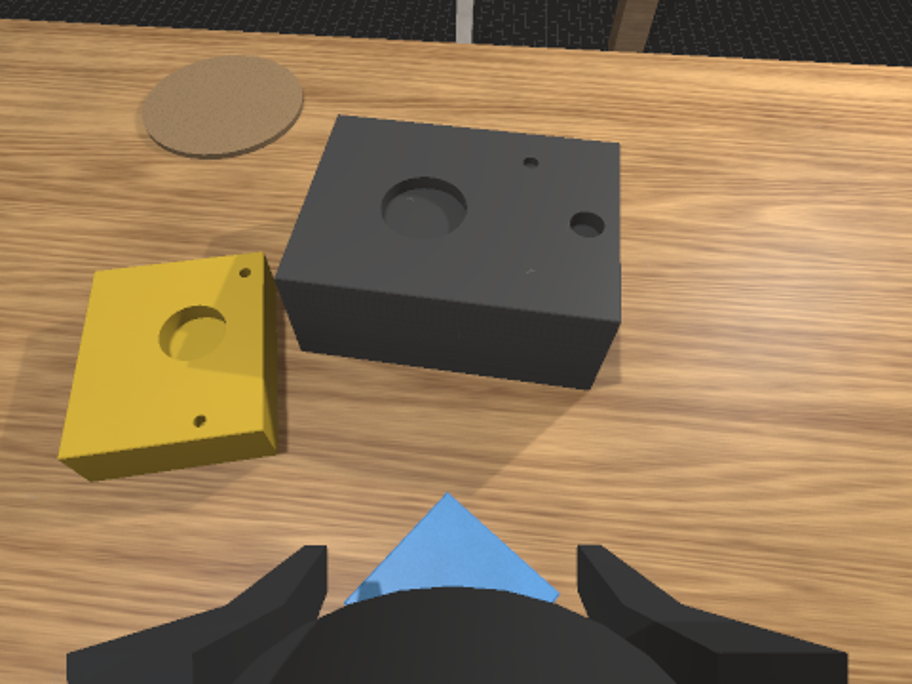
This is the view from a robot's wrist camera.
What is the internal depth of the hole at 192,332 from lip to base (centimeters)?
1.0
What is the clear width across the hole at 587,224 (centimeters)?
1.5
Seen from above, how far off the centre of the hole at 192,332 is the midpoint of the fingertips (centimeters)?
15.7
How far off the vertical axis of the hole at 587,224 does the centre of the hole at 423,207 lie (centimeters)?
7.1
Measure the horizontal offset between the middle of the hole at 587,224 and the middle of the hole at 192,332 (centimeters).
17.5
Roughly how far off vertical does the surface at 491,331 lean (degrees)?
0
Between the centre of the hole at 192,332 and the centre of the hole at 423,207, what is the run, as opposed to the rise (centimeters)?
11.1
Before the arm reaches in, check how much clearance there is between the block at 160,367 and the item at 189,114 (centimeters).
10.2
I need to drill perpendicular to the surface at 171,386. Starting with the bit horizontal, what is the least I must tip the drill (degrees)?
90
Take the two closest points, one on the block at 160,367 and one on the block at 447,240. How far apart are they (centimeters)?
1.1
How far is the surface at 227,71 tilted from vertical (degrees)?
90
